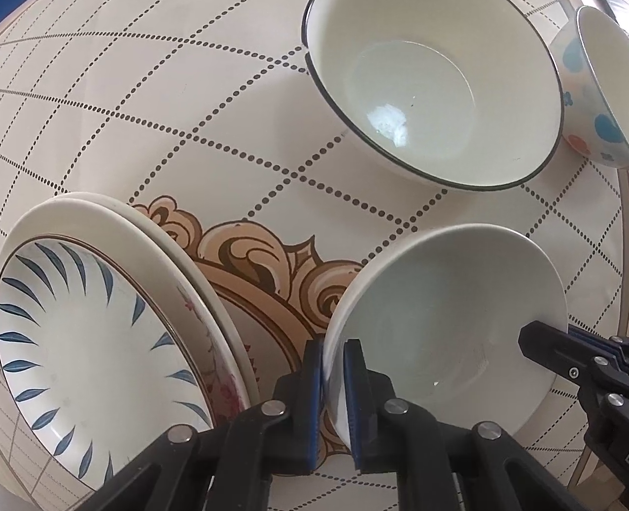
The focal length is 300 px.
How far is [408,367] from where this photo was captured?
15.2cm

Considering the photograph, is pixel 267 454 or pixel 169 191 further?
pixel 169 191

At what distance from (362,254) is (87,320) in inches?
6.32

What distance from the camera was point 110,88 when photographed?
0.14 meters

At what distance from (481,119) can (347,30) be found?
0.09m

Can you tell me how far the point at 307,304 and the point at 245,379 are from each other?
0.05 metres

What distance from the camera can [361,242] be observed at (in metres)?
0.15

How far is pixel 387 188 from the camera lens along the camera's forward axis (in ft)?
0.50

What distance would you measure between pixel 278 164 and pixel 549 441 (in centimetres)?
32.1

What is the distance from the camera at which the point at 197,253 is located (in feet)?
0.51

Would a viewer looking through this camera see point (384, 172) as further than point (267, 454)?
Yes

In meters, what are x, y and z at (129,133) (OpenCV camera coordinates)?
(-0.111, -0.074, 0.146)

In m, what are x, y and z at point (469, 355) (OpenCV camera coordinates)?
(0.087, 0.056, 0.147)

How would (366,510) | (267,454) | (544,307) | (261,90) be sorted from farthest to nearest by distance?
(366,510) > (261,90) > (544,307) > (267,454)

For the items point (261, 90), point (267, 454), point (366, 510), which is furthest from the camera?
point (366, 510)

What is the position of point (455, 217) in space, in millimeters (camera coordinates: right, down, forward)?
(78, -22, 153)

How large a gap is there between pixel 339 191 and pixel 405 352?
0.301 feet

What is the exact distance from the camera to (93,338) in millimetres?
137

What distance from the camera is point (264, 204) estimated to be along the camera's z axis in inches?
5.98

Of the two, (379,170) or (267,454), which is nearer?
(267,454)

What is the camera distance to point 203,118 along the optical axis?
0.480 ft

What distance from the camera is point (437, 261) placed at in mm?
136

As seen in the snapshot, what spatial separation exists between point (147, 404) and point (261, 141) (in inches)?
6.32
